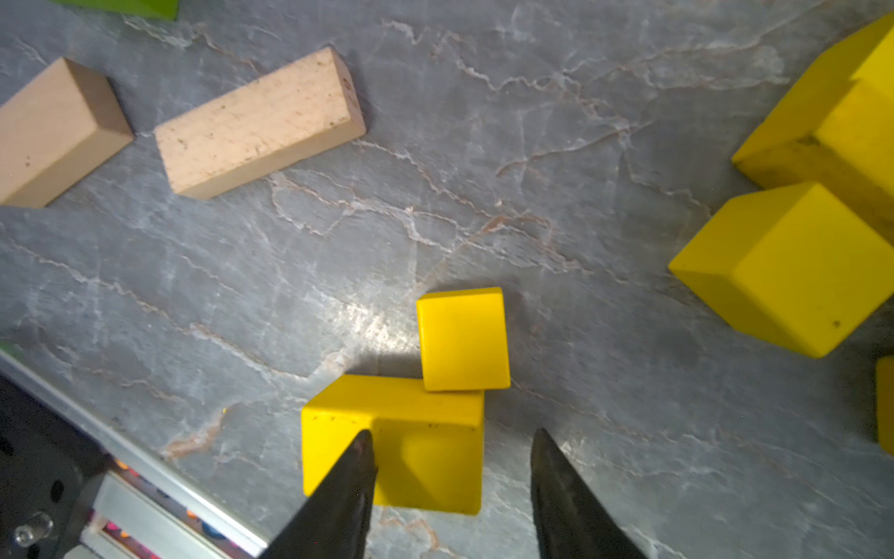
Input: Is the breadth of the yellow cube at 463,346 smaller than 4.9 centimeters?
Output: Yes.
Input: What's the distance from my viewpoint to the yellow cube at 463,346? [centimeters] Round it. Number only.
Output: 10
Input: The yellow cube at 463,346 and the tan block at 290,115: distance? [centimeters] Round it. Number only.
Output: 10
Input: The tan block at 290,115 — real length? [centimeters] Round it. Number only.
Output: 8
